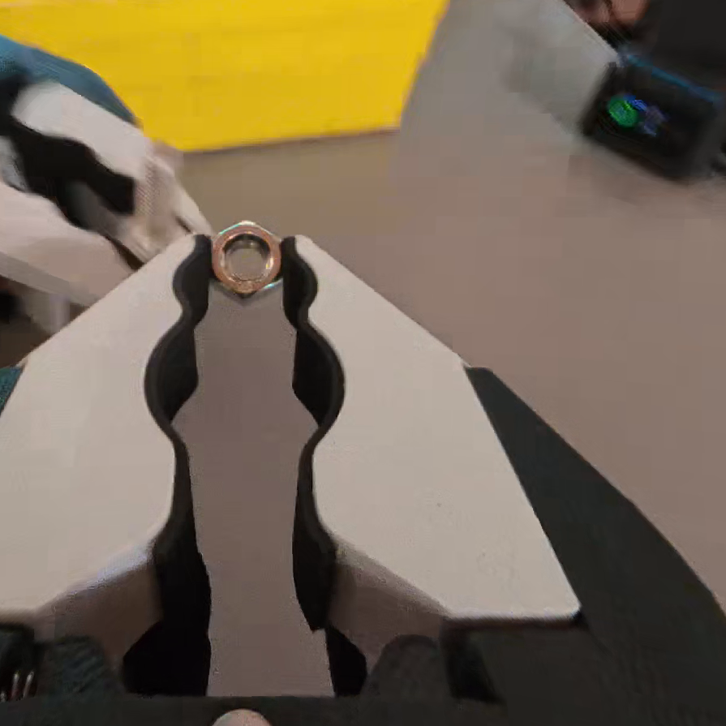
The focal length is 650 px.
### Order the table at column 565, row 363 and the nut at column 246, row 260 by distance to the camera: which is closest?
nut

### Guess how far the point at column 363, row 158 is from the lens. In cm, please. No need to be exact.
40

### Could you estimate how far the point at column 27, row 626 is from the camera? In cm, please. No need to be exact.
6

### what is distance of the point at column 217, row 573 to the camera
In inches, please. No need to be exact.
10

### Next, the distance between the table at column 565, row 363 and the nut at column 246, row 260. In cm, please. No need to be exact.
22

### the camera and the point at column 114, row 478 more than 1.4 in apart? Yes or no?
Yes.

